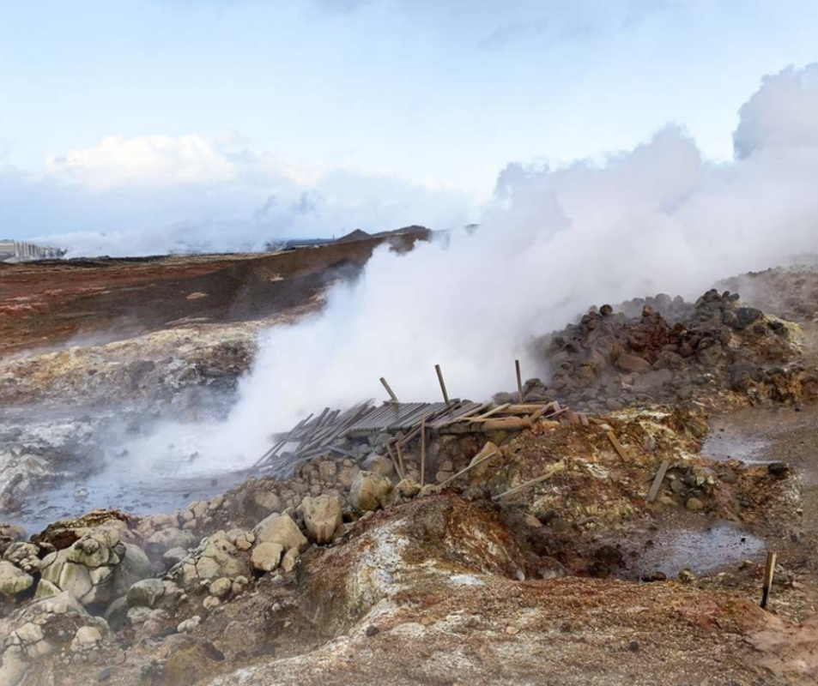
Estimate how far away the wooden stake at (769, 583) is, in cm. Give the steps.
Endpoints: (772, 551), (764, 609)
Physical size: about 37.9 cm
Apparent size = sqrt((772 - 764)^2 + (609 - 551)^2) = 59 px
Focal length: about 660 px
Distance from the camera = focal length * physical size / apparent size = 660 * 37.9 / 59 = 424.0 cm
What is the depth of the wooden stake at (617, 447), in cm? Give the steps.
Endpoints: (606, 429), (628, 462)
Physical size: about 46.1 cm
Apparent size = sqrt((628 - 606)^2 + (462 - 429)^2) = 40 px
Distance from the camera = focal length * physical size / apparent size = 660 * 46.1 / 40 = 760.6 cm
